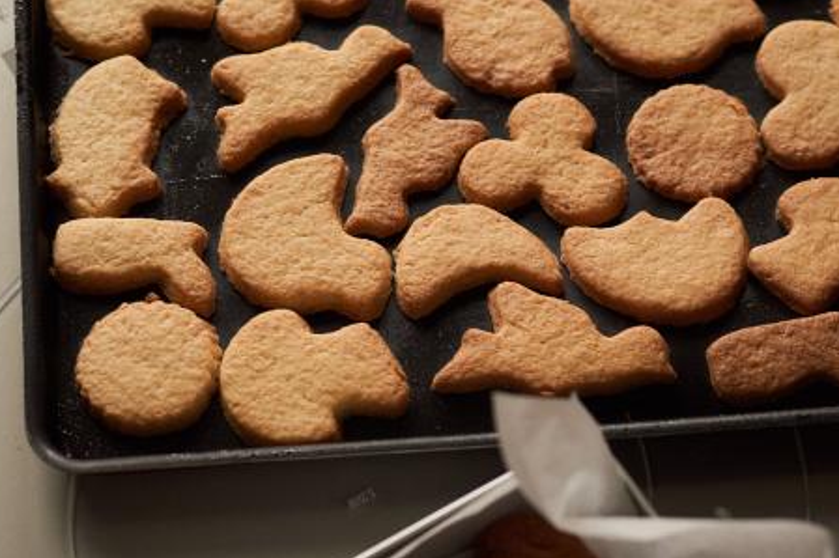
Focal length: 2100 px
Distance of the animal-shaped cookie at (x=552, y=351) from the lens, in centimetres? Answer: 56.1
